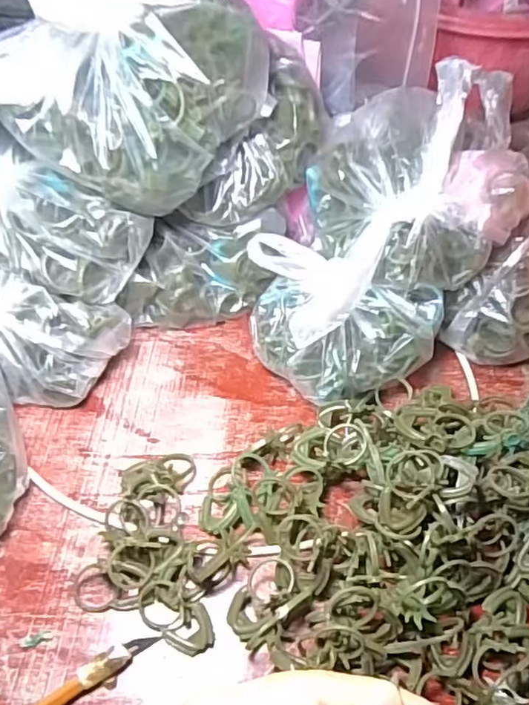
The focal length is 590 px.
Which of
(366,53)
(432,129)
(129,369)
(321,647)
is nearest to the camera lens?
(321,647)

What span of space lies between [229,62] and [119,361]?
168 mm

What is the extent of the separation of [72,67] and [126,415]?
0.552ft

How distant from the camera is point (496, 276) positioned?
1.123ft

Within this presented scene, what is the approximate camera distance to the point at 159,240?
1.203ft

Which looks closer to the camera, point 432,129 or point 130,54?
point 130,54

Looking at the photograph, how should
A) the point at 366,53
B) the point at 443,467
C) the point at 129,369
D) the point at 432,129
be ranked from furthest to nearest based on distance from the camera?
the point at 366,53 → the point at 129,369 → the point at 432,129 → the point at 443,467

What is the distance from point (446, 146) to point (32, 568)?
0.979ft

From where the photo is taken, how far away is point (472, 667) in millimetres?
245

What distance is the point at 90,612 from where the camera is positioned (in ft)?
0.866

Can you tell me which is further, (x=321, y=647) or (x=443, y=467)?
(x=443, y=467)

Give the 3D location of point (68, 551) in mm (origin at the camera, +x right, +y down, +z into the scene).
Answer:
(-99, 102, 284)

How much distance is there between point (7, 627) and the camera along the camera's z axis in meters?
0.258

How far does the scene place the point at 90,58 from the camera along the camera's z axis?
29.9 centimetres

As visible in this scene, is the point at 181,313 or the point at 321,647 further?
the point at 181,313

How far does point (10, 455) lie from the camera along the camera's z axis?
0.930 feet

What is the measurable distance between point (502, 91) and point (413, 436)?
23.3cm

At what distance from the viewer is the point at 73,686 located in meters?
0.235

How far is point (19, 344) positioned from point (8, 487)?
3.05 inches

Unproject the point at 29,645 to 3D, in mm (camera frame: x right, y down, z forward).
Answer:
(-110, 136, 252)

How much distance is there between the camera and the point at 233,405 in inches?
13.60

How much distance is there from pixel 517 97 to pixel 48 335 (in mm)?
399

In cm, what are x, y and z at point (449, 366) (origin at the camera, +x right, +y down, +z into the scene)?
(11.8, 1.3, 37.5)
